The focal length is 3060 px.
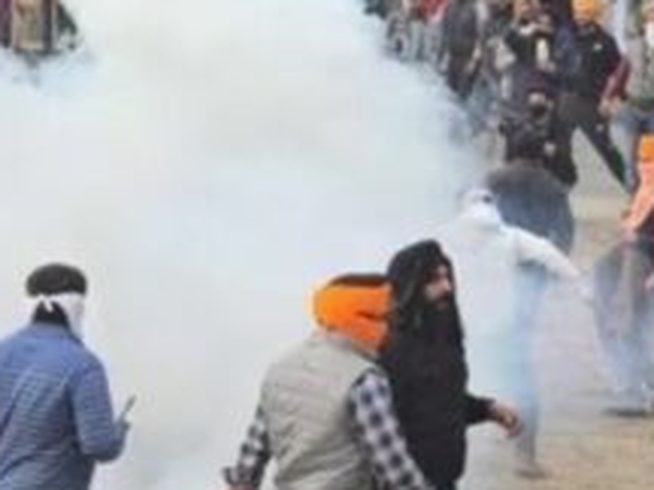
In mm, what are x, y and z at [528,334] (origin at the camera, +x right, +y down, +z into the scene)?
(1022, 455, 15697)

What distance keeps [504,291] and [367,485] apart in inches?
234

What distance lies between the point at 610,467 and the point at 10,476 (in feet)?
24.2

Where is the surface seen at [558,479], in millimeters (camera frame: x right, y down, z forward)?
(1190, 1209, 15894)

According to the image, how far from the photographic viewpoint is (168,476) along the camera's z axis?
13457 millimetres

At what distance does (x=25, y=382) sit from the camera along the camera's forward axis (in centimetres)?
947

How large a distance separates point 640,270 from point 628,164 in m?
6.11

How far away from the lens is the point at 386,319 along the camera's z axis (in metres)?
9.45

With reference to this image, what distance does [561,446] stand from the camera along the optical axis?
17.0 metres

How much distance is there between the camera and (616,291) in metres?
17.8

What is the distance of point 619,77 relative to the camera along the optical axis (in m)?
23.3

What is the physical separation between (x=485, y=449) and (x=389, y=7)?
16540 millimetres

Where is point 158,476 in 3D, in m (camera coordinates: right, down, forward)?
(-0.74, 1.02, 13.45)

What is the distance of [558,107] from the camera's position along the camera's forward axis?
71.8 ft

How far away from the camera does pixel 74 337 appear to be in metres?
9.61

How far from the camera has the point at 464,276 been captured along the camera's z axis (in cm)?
1510
